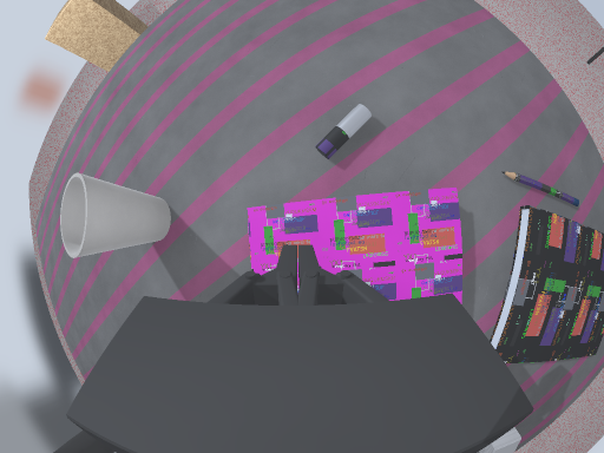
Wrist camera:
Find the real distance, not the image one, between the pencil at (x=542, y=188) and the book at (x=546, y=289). 87 millimetres
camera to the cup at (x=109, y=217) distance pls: 138 millimetres
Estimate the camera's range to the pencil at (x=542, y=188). 129 millimetres
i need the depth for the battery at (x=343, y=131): 165 millimetres
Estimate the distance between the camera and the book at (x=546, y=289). 120 millimetres
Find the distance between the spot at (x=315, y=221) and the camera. 162 millimetres
